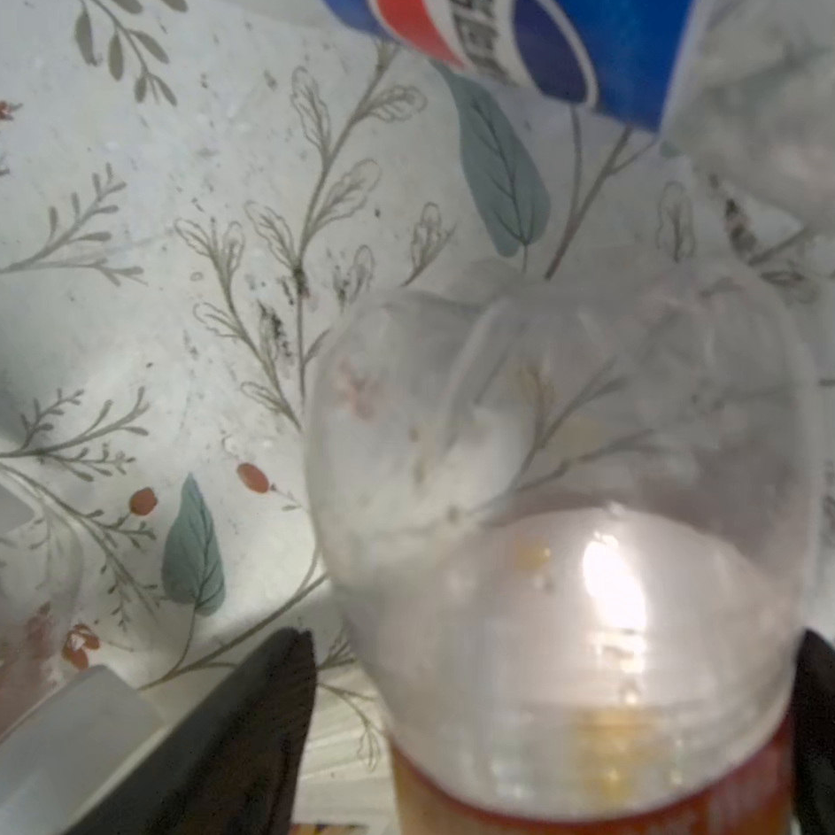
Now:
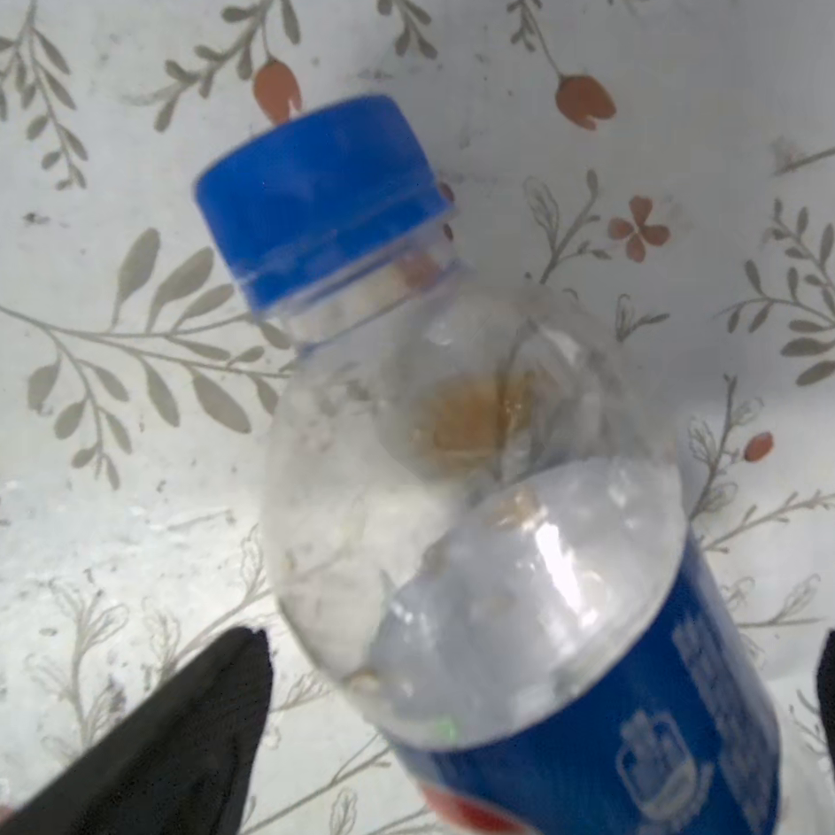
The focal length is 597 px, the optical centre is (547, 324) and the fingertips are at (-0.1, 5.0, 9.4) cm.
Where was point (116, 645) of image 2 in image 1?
[248, 266]
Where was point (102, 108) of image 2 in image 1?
out of view
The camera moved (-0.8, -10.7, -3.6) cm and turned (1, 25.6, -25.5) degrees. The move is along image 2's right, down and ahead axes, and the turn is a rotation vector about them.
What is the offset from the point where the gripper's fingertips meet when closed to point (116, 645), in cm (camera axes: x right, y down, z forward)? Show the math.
Same point in image 1: (248, 266)
Lens distortion: small
With the camera's turn undone = (248, 266) rotated by (-1, -25.6, 25.5) degrees = (-117, 5)
Disparity in y = 5 - 645 = -640 px
Pixels from centre = 5 - 324 = -319 px
Depth = (focal length * move down - pixels from centre * move ahead) / disparity = (597 * (-10.7) - (-319) * (-3.6)) / (-640) = (-6387.9 - 1148.4) / (-640) = -7536.3 / (-640) = 11.8 cm
Right of the camera ≈ -8.5 cm
Down from the camera ≈ 6.0 cm
Offset = (right, down, depth) - fingertips = (-8.5, 6.0, 11.8) - (-0.1, 5.0, 9.4) = (-8.4, 1.0, 2.4) cm
Between the fingers? no
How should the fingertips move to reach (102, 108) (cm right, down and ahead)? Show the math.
Same point in image 1: out of view, so can't triangulate
Depth by eye ≈ 10.4 cm
Right of the camera ≈ -7.7 cm
Down from the camera ≈ -3.5 cm
Offset = (right, down, depth) - fingertips = (-7.7, -3.5, 10.4) - (-0.1, 5.0, 9.4) = (-7.6, -8.5, 1.0) cm
Between the fingers? no
